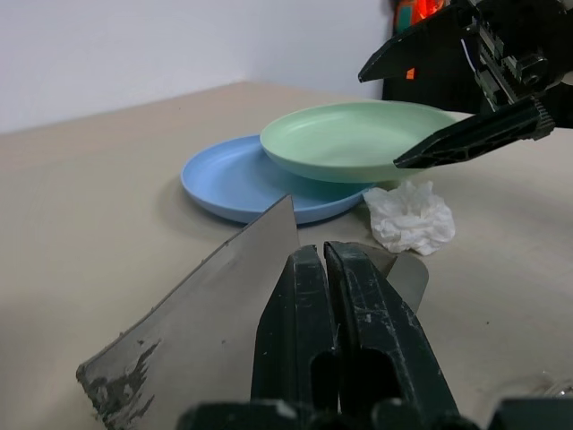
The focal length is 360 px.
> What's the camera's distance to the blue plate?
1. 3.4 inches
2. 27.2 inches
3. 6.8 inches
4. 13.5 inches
4
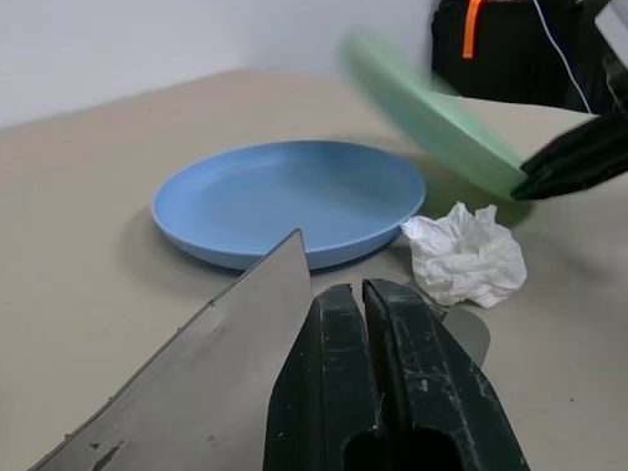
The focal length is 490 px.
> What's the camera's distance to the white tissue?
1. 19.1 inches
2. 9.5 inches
2
